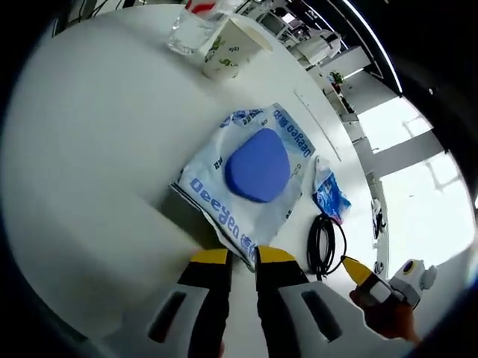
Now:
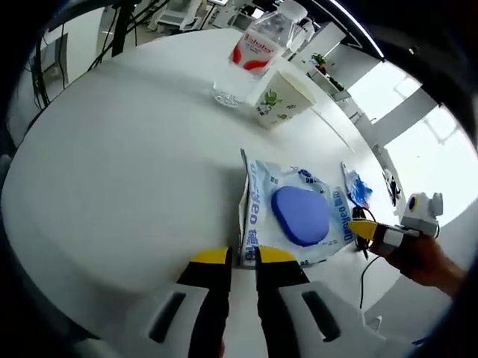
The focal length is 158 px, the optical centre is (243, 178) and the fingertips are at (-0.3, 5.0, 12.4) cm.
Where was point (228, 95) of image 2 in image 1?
[180, 42]
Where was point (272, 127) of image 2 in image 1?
[217, 76]
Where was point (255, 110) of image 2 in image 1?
[204, 58]
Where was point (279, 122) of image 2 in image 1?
[225, 72]
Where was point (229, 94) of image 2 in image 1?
[180, 40]
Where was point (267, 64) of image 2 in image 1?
[213, 7]
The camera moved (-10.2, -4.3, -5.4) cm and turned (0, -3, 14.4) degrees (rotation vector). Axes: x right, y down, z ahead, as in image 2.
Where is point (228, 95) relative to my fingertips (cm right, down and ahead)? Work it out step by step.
Same point in image 1: (180, 42)
Lens distortion: too large to triangulate
Depth ~ 19.4 cm
Right of the camera ~ -2.0 cm
Down from the camera ~ -11.2 cm
Offset = (right, down, depth) - fingertips = (-2.0, -11.2, 19.4) - (-0.3, 5.0, 12.4) = (-1.7, -16.2, 7.0) cm
If I closed now, would that point be between the fingertips? no
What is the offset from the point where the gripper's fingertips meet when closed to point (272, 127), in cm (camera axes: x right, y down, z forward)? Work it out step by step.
Same point in image 1: (217, 76)
Lens distortion: too large to triangulate
Depth ~ 23.0 cm
Right of the camera ~ 4.5 cm
Down from the camera ~ -7.8 cm
Offset = (right, down, depth) - fingertips = (4.5, -7.8, 23.0) - (-0.3, 5.0, 12.4) = (4.8, -12.8, 10.6) cm
If I closed now, would that point be between the fingertips? no
